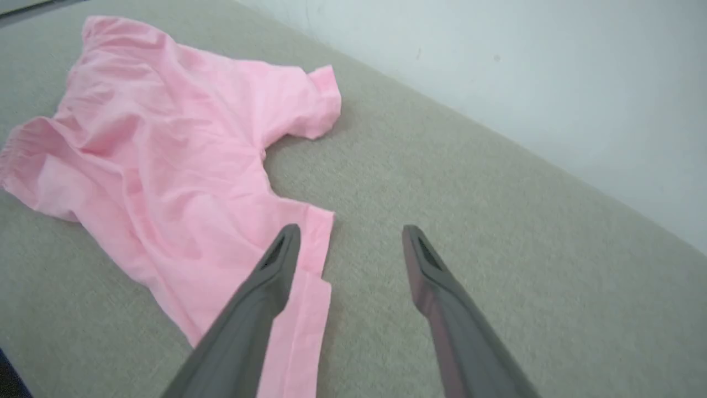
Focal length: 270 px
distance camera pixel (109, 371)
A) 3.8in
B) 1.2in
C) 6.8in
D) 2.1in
C
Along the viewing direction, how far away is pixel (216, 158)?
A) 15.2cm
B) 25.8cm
B
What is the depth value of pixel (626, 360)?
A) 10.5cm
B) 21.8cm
B
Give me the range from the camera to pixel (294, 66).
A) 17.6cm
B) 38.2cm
B
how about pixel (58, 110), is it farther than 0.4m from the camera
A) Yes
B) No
B
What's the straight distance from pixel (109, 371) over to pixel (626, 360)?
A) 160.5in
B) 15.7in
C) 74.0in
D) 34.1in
B
